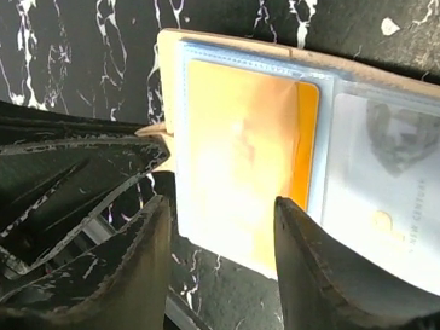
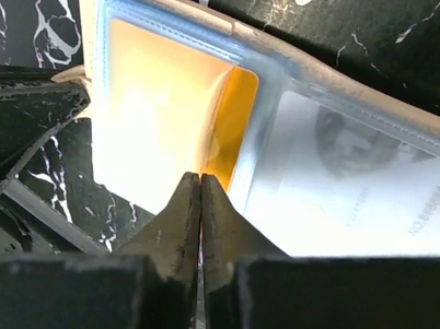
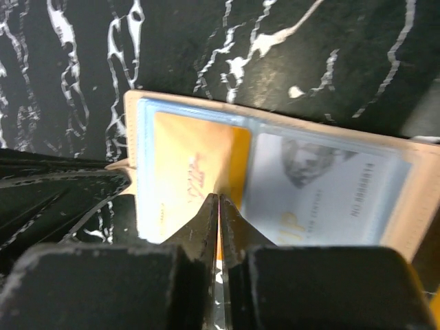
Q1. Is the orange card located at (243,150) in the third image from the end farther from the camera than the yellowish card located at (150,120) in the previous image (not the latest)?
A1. Yep

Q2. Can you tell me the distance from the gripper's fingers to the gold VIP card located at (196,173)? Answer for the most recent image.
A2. 2.1 centimetres

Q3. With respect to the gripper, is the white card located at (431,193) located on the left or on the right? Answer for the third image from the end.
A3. Right

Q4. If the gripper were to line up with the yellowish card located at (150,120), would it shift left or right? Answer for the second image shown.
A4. Left

